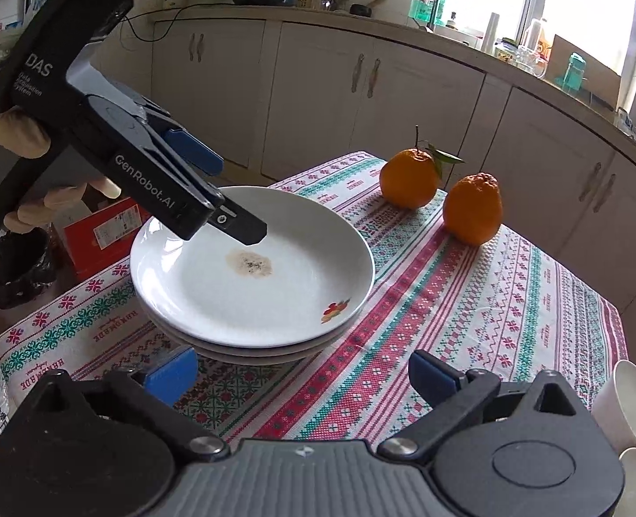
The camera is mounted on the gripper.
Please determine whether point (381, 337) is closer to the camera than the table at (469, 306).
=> Yes.
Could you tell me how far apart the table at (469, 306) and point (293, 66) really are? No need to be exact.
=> distance from the table at (469, 306) to point (293, 66) is roughly 111 cm
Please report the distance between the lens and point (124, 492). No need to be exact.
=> Point (124, 492) lies at roughly 4 cm from the camera.
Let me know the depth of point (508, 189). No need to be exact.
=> Point (508, 189) appears at a camera distance of 91 cm.
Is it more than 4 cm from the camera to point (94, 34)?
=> Yes.
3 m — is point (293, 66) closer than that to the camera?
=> Yes.
